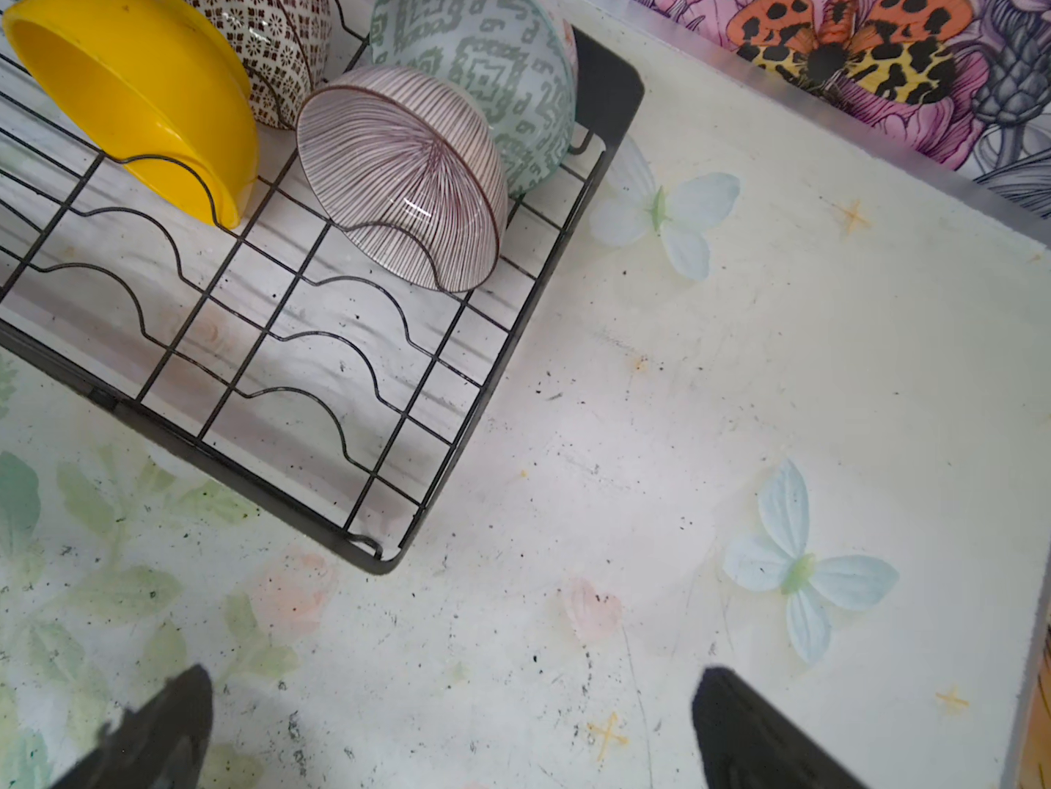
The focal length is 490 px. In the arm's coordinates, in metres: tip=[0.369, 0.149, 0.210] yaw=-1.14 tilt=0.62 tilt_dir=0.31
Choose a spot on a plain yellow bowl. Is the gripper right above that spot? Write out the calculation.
Plain yellow bowl: pixel (133, 63)
Going straight down, the gripper lands at: (420, 559)
Offset right in the picture ≈ -0.118 m
Offset up in the picture ≈ 0.195 m
Picture right, in the arm's axes = (cos(yaw), sin(yaw)) = (cos(-1.14), sin(-1.14)) = (0.418, -0.909)
Picture up, in the arm's axes = (-sin(yaw), cos(yaw)) = (0.909, 0.418)
Move = offset right × picture right + offset up × picture up = -0.118 × (0.418, -0.909) + 0.195 × (0.909, 0.418) = (0.128, 0.189) m
New position = tip + move = (0.369, 0.149) + (0.128, 0.189) = (0.497, 0.338) m
Distance to move = √(0.128² + 0.189²) = 0.228 m
Lined up (within 0.02 m)? 0.228 ≥ 0.02, so no
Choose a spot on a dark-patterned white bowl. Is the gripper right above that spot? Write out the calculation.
Dark-patterned white bowl: pixel (403, 166)
Going straight down, the gripper lands at: (420, 559)
Offset right in the picture ≈ -0.013 m
Offset up in the picture ≈ 0.207 m
Picture right, in the arm's axes = (cos(yaw), sin(yaw)) = (cos(-1.14), sin(-1.14)) = (0.418, -0.909)
Picture up, in the arm's axes = (-sin(yaw), cos(yaw)) = (0.909, 0.418)
Move = offset right × picture right + offset up × picture up = -0.013 × (0.418, -0.909) + 0.207 × (0.909, 0.418) = (0.183, 0.098) m
New position = tip + move = (0.369, 0.149) + (0.183, 0.098) = (0.552, 0.247) m
Distance to move = √(0.183² + 0.098²) = 0.208 m
Lined up (within 0.02 m)? 0.208 ≥ 0.02, so no
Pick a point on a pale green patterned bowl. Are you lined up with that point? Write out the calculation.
Pale green patterned bowl: pixel (461, 23)
Going straight down, the gripper lands at: (420, 559)
Offset right in the picture ≈ 0.019 m
Offset up in the picture ≈ 0.278 m
Picture right, in the arm's axes = (cos(yaw), sin(yaw)) = (cos(-1.14), sin(-1.14)) = (0.418, -0.909)
Picture up, in the arm's axes = (-sin(yaw), cos(yaw)) = (0.909, 0.418)
Move = offset right × picture right + offset up × picture up = 0.019 × (0.418, -0.909) + 0.278 × (0.909, 0.418) = (0.261, 0.099) m
New position = tip + move = (0.369, 0.149) + (0.261, 0.099) = (0.630, 0.248) m
Distance to move = √(0.261² + 0.099²) = 0.279 m
Lined up (within 0.02 m)? 0.279 ≥ 0.02, so no
